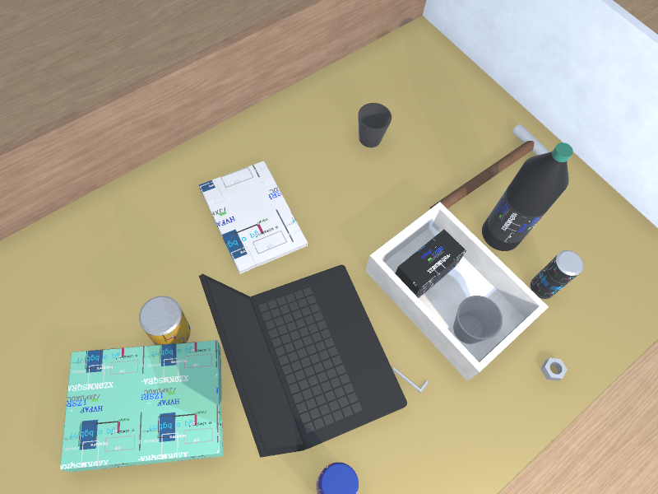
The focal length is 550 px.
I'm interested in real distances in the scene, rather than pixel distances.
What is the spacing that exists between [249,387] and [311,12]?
814 mm

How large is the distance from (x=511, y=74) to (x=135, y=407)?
3.716 ft

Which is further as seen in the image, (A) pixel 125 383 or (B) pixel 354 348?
(B) pixel 354 348

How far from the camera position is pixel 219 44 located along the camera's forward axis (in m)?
1.127

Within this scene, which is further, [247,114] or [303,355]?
[247,114]

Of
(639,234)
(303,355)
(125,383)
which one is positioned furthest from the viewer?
(639,234)

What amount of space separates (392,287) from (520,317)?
0.277 metres

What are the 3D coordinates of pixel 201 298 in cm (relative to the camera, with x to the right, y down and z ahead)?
(-25.6, 10.4, 111.0)

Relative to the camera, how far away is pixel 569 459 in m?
1.721

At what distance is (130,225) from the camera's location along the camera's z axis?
1.171 m

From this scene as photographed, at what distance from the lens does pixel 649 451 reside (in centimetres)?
174.8

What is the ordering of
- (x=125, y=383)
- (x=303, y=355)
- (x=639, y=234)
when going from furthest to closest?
(x=639, y=234) → (x=303, y=355) → (x=125, y=383)

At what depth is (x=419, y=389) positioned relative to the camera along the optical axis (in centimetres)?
105.4

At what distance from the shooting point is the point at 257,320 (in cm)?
108.0

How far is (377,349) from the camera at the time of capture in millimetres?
1076

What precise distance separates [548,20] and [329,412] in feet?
3.099

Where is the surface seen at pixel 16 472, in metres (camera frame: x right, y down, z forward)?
(-0.539, 0.387, 0.950)

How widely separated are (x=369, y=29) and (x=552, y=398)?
0.966 meters

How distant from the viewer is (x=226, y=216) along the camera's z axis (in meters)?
1.179

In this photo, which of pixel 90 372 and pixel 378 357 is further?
pixel 378 357

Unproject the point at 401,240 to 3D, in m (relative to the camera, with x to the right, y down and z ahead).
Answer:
(0.149, -0.013, 1.131)

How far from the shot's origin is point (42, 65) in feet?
7.430

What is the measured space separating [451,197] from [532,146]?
25.8 cm
